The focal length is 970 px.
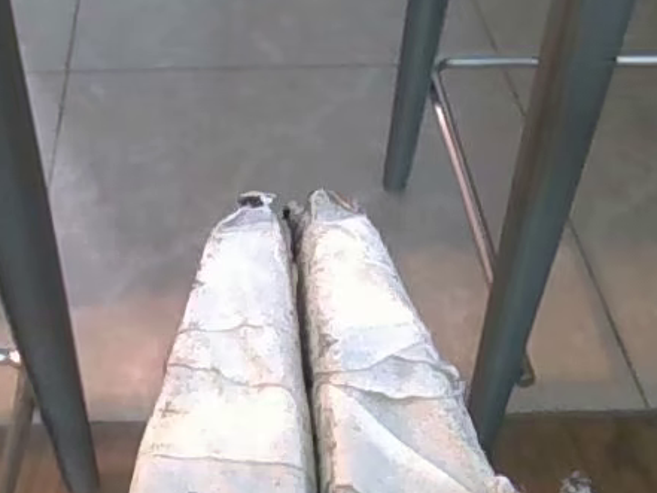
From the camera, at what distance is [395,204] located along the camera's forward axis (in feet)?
3.949

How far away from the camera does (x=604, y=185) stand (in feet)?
4.099

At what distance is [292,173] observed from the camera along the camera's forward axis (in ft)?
4.036

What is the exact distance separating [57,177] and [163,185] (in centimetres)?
13.8

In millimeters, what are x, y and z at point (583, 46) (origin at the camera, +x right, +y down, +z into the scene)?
(155, -123, 625)

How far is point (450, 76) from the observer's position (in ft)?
4.609

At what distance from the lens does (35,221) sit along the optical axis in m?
0.598

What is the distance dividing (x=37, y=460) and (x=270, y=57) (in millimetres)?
745

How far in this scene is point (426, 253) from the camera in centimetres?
113.8

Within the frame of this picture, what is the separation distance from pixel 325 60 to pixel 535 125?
2.569 ft

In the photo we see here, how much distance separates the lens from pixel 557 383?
3.321ft

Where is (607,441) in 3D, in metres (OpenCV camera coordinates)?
(0.265, 0.188, 0.962)

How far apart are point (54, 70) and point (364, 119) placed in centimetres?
45.2

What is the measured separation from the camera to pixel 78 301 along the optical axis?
104.6cm

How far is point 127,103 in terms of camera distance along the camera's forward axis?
4.323 ft

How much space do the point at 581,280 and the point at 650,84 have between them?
42.9 cm

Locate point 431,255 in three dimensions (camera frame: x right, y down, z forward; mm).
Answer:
(116, 10, 1137)

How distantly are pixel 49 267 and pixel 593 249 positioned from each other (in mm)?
720
